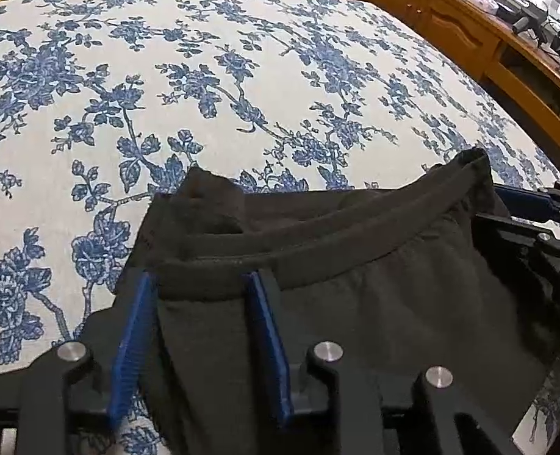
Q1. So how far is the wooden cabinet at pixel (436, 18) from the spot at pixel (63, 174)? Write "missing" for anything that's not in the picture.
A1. distance from the wooden cabinet at pixel (436, 18) to the spot at pixel (63, 174) is roughly 149.6 cm

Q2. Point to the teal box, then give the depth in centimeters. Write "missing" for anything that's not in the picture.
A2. missing

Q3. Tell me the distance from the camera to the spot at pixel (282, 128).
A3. The distance from the camera to the spot at pixel (282, 128) comes out to 21.3 cm.

